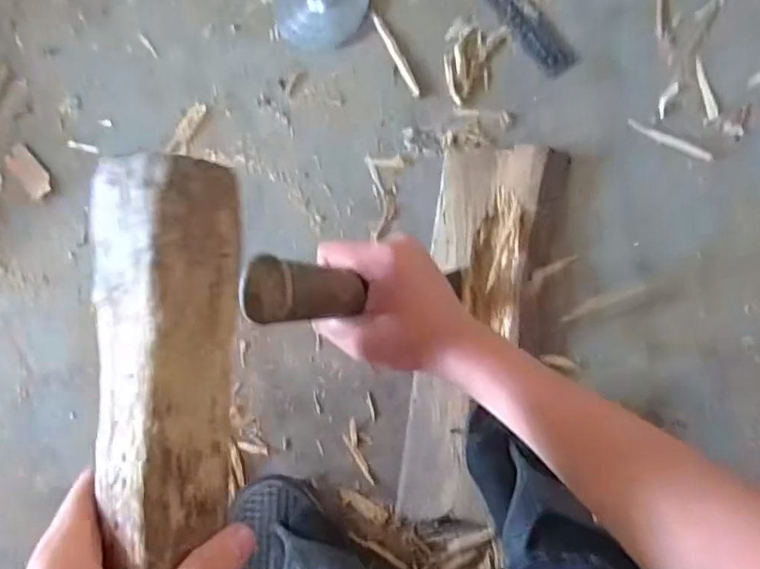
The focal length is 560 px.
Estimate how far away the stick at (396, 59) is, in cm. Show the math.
Opposite edges: (373, 10), (420, 97)
Actual span ≈ 9.4 cm
Span in the image = √((420 − 373)² + (97 − 10)²) = 99 px
Distance from the camera = focal length × actual span / span in the image = 560 × 9.4 / 99 = 53.2 cm
